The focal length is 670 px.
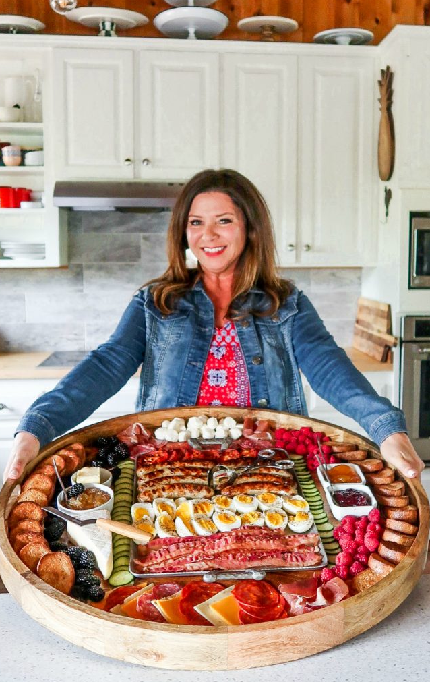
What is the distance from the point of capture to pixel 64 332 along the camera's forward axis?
393 centimetres

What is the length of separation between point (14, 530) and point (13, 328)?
281 centimetres

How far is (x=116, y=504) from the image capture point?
1.46 m

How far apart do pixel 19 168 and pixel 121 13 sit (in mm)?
927

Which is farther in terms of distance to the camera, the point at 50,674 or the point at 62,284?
the point at 62,284

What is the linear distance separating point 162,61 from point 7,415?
1.91 m

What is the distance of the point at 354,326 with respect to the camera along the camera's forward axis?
405 cm

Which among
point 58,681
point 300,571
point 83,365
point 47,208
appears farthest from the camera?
point 47,208

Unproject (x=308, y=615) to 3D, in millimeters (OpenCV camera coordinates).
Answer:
(138, 406, 995)

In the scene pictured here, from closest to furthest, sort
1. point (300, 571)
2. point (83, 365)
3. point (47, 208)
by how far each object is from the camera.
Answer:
point (300, 571) → point (83, 365) → point (47, 208)

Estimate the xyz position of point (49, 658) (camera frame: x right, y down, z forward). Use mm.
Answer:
(-250, 479, 1018)

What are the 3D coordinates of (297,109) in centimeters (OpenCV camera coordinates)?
(43, -120, 350)

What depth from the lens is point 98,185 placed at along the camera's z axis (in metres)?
3.35

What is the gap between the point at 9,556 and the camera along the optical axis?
112 cm

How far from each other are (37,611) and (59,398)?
0.74m

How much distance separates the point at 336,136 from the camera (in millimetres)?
3544

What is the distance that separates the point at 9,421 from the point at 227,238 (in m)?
1.71

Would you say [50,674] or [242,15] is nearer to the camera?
[50,674]

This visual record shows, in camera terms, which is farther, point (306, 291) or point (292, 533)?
point (306, 291)

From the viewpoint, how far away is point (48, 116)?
3391mm

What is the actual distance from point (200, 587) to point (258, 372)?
1071 mm

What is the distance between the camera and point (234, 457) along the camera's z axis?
167 cm

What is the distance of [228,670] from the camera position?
0.98 metres
